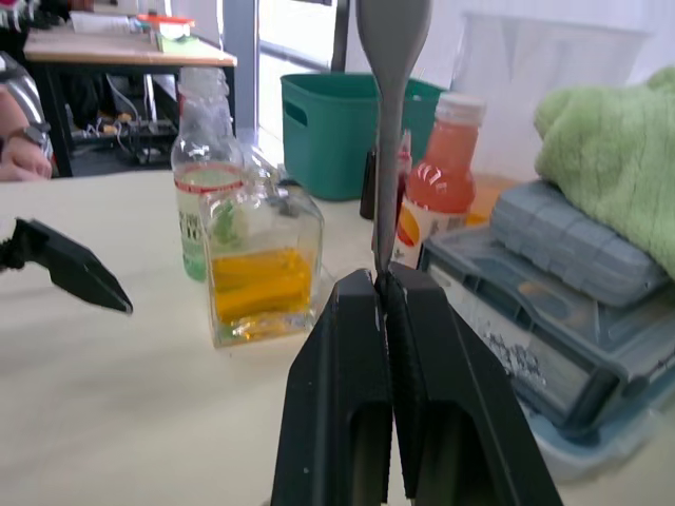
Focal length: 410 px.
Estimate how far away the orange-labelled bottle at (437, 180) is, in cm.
36.0
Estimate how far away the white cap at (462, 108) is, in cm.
33.9
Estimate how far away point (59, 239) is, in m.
0.24
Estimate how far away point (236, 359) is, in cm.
33.5
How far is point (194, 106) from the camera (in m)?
0.35
